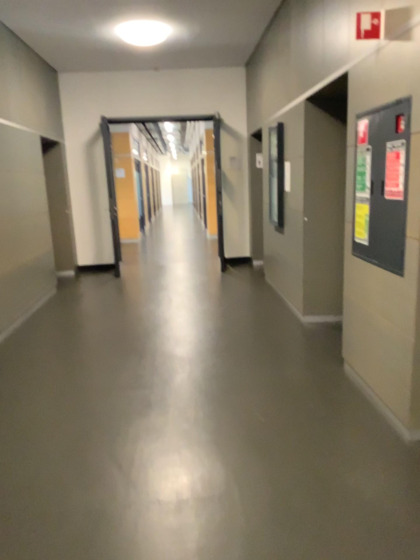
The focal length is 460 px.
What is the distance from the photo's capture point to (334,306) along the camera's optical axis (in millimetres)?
4453

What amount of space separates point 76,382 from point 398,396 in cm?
220

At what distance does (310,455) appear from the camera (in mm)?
2396

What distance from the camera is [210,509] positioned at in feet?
6.70

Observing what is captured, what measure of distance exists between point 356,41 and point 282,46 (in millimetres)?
2247

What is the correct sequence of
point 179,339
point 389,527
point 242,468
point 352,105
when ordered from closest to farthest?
point 389,527, point 242,468, point 352,105, point 179,339

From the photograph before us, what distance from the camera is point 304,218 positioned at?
4.35 metres

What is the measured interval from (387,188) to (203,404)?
1.72 metres

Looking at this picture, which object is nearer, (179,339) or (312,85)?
(312,85)

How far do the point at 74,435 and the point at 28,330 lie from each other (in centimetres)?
233

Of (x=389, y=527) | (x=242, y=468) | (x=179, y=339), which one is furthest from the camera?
(x=179, y=339)

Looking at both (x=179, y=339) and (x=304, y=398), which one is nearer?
(x=304, y=398)

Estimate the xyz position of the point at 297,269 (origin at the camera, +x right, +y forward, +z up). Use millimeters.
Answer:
(855, 4531, 92)

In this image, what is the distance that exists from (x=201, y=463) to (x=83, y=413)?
0.95 meters

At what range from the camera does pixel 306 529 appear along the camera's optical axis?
6.25 feet

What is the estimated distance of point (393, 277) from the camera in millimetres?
2488

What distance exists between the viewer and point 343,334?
343cm

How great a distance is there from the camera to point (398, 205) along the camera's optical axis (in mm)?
2402

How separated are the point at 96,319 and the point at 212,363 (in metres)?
1.80

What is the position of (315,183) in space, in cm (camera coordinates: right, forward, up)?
(97, 426, 88)

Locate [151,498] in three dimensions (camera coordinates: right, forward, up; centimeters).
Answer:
(-28, 213, -102)

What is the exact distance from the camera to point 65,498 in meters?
2.15

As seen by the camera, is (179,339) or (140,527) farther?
(179,339)
